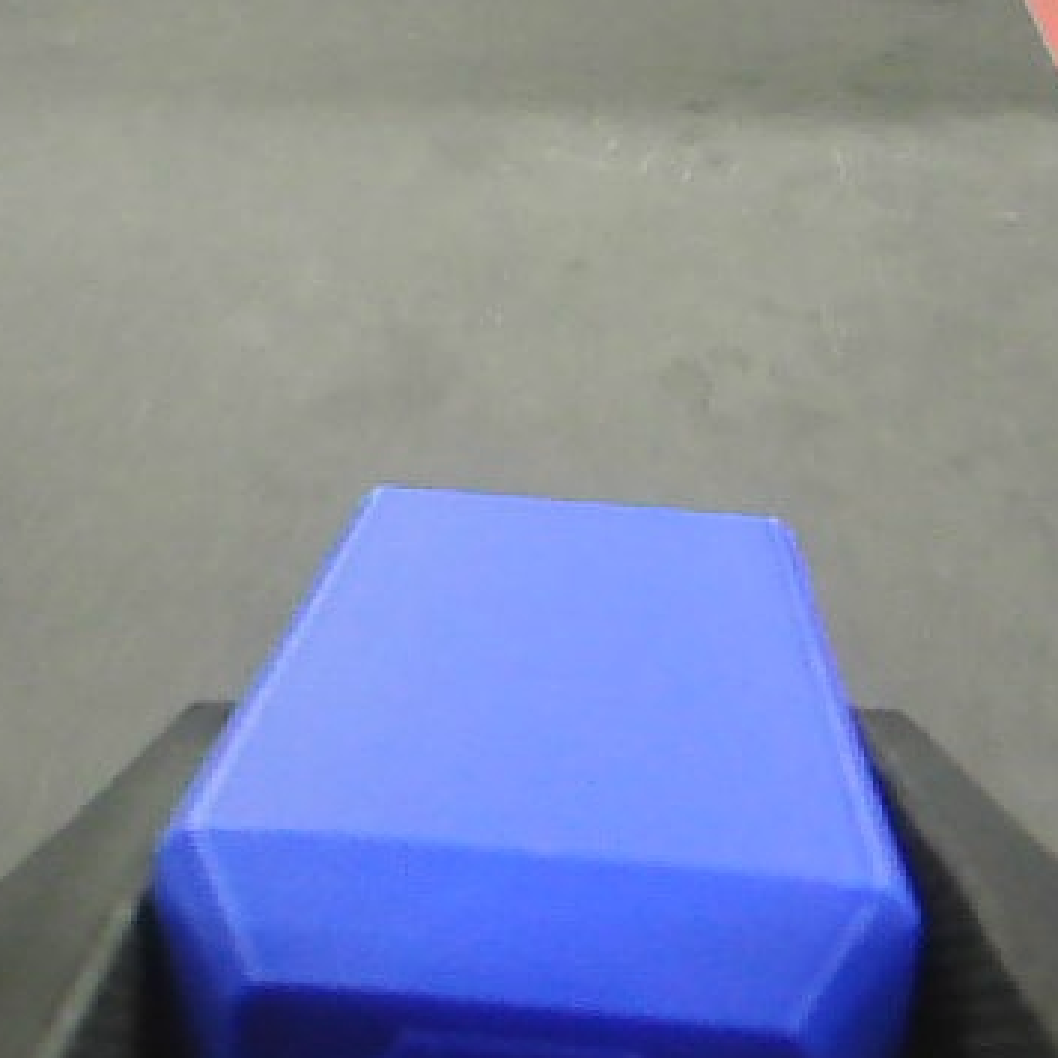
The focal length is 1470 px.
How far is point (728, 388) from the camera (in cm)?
53.5
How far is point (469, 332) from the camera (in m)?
0.56
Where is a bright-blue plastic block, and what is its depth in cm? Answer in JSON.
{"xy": [529, 868], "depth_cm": 9.0}
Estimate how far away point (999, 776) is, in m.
0.41
